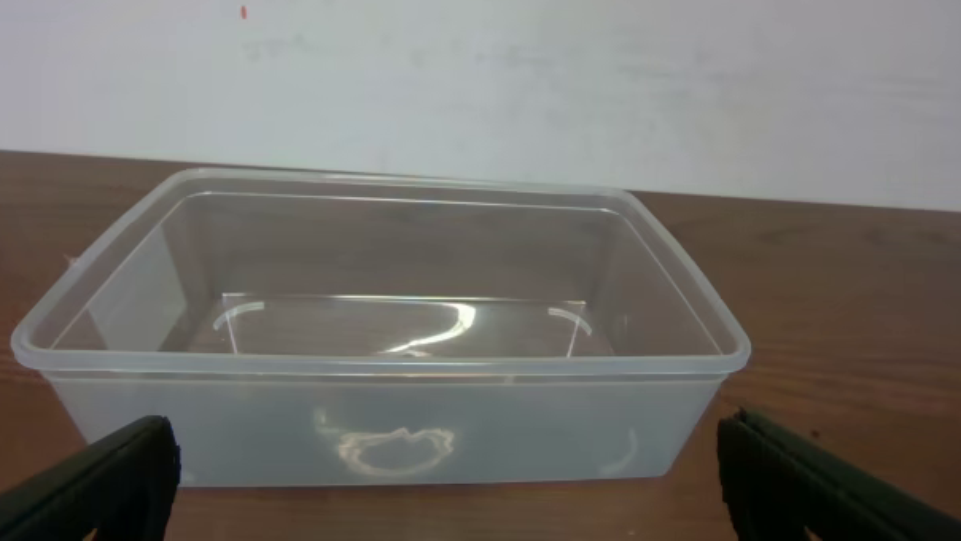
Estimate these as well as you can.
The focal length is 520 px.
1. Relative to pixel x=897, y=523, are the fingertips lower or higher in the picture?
Higher.
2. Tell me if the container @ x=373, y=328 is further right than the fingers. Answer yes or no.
No.
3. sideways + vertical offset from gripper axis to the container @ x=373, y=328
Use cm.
Left by 7.0 centimetres, down by 14.2 centimetres.
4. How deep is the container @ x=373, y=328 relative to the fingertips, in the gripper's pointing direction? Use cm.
24.5 centimetres.
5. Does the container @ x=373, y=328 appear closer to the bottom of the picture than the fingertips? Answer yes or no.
No.
